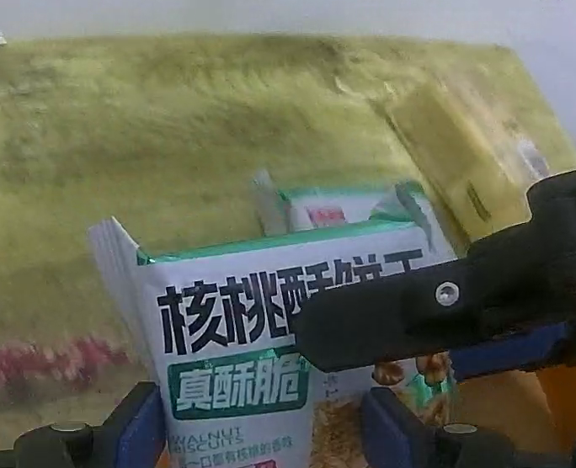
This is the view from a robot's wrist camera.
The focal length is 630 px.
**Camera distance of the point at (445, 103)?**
34.8 centimeters.

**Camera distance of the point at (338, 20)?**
40.3 centimeters.

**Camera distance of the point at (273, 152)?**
34.0 centimeters.

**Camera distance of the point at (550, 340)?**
17.7 centimeters.

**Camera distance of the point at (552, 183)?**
9.4 centimeters.

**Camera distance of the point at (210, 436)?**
14.2 centimeters.

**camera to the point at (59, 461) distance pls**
8.8 centimeters.

